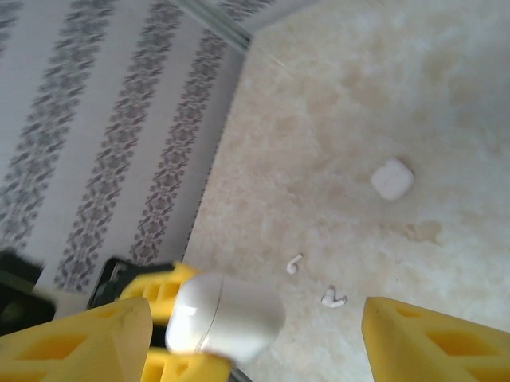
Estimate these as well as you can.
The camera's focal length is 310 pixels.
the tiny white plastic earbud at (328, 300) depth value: 418 mm
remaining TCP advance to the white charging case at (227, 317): 18 mm
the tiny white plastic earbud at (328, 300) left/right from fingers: 99 mm right
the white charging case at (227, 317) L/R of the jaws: Left
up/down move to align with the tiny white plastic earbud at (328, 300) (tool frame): 237 mm down
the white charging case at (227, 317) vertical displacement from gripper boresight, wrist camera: 21 mm down
